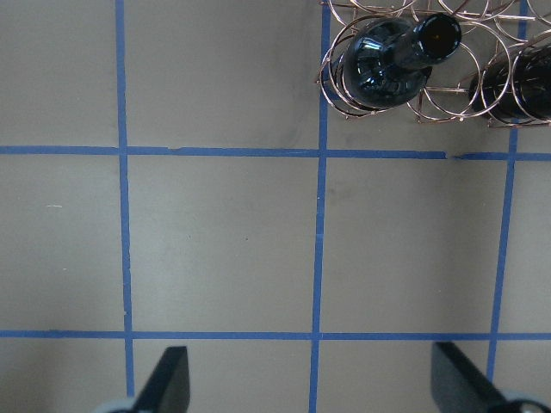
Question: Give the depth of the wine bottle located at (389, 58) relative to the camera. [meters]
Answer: Depth: 0.287 m.

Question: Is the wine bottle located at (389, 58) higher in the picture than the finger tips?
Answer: Yes.

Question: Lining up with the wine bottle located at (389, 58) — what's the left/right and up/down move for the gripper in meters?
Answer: 0.068 m right and 0.154 m up.

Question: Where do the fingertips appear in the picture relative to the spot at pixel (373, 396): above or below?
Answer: In the picture, the fingertips are above the spot at pixel (373, 396).

